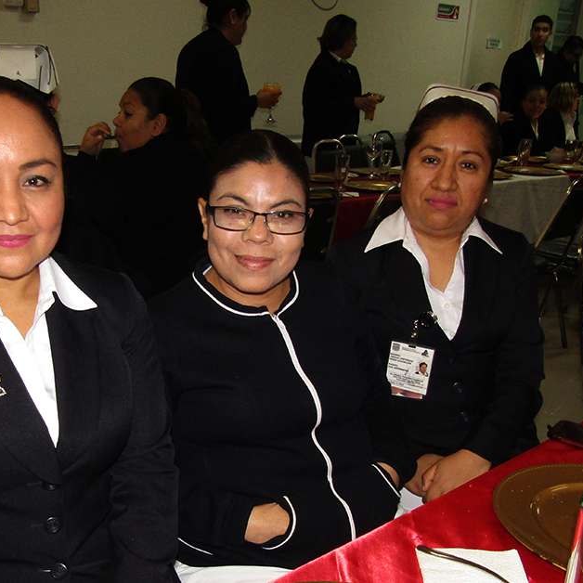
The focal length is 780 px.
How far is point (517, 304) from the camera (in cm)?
132.6
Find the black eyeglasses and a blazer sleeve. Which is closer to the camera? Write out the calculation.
Black eyeglasses: pixel (250, 216), depth: about 109.4 cm
Blazer sleeve: pixel (514, 367), depth: about 131.7 cm
Comparison: 109.4 < 131.7
Answer: black eyeglasses
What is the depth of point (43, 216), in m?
0.931
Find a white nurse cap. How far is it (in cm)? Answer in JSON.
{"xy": [19, 65], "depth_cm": 188.5}
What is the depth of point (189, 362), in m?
1.062
